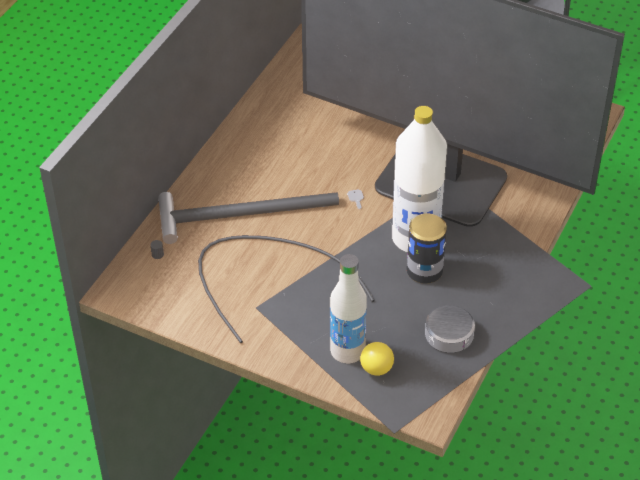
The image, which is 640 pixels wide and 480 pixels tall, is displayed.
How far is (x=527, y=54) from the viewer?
2.52 meters

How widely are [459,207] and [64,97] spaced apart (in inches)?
72.07

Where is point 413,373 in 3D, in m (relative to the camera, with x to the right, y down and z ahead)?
(0.160, 0.229, 2.540)

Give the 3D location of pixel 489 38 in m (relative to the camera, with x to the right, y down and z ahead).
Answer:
(0.290, -0.345, 2.542)

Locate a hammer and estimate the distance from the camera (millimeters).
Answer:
[234, 210], 2776 millimeters

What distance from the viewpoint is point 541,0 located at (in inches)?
153.23

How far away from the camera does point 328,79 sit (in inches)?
110.32

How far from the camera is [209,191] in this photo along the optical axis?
2841 millimetres

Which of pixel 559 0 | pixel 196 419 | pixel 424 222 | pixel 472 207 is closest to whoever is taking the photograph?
pixel 424 222

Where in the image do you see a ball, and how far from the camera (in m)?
[377, 358], 2.498 m

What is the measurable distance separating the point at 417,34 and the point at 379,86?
166 millimetres

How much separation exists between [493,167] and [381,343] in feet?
1.71

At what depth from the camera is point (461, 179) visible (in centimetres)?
284.3

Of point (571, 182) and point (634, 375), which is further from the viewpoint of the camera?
point (634, 375)

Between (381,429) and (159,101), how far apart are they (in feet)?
2.36

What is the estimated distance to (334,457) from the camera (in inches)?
135.31

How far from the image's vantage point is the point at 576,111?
8.392 feet

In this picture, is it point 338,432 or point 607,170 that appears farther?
point 607,170

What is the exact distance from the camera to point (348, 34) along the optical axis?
2.70 meters
